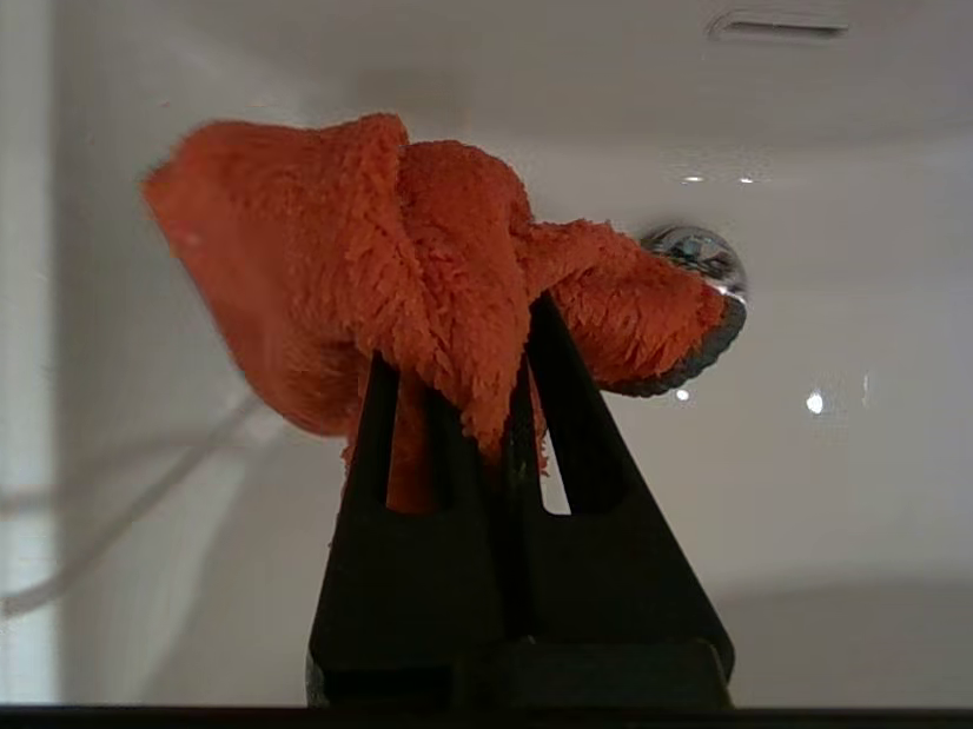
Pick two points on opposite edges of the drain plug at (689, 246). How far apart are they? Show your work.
Physical span ≈ 5.7 cm
Endpoints: (658, 228), (746, 279)
Span in the image = √((746 - 658)² + (279 - 228)²) = 102 px
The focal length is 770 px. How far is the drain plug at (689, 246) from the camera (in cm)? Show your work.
Depth = focal length × physical span / span in the image = 770 × 5.7 / 102 = 43.0 cm
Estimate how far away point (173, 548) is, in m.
0.291
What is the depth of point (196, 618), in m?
0.293
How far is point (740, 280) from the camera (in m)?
0.419
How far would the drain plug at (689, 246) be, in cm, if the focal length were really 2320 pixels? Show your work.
Depth = focal length × physical span / span in the image = 2320 × 5.7 / 102 = 129.6 cm
